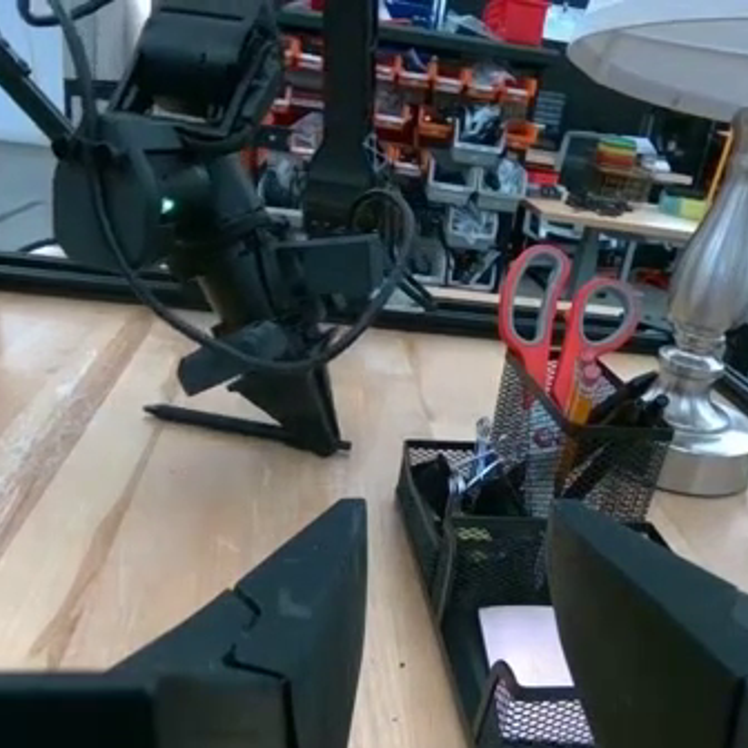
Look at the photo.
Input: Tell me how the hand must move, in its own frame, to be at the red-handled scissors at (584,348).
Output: Right 10.1 centimeters, down 5.8 centimeters and forward 29.5 centimeters.
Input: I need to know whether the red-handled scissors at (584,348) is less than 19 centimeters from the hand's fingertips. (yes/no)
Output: No.
